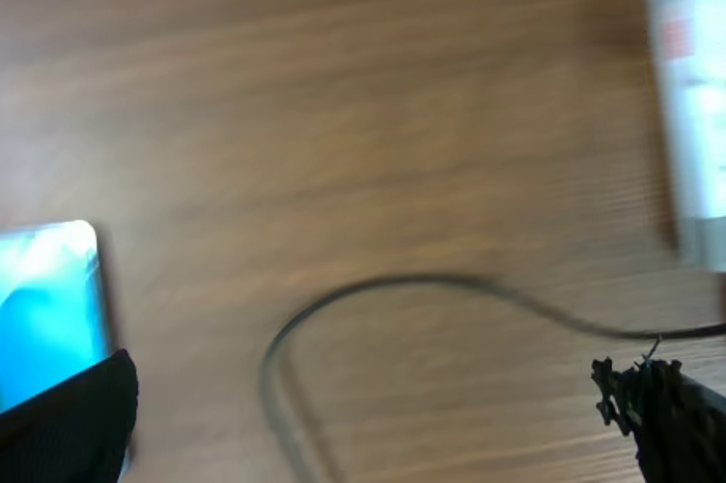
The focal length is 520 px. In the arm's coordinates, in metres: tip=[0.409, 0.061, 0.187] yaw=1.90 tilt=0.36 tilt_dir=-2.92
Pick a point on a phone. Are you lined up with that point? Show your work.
Phone: pixel (32, 266)
Going straight down, the gripper lands at: (372, 233)
Offset right in the picture ≈ -0.187 m
Offset up in the picture ≈ -0.018 m
Picture right, in the arm's axes = (cos(yaw), sin(yaw)) = (cos(1.90), sin(1.90)) = (-0.323, 0.946)
Picture up, in the arm's axes = (-sin(yaw), cos(yaw)) = (-0.946, -0.323)
Move = offset right * picture right + offset up * picture up = -0.187 * (-0.323, 0.946) + (-0.018) * (-0.946, -0.323) = (0.077, -0.171) m
Goal = tip + move = (0.409, 0.061) + (0.077, -0.171) = (0.486, -0.110) m
Distance to move = sqrt(0.077^2 + (-0.171)^2) = 0.188 m
Lined up (within 0.02 m)? 0.188 >= 0.02, so no
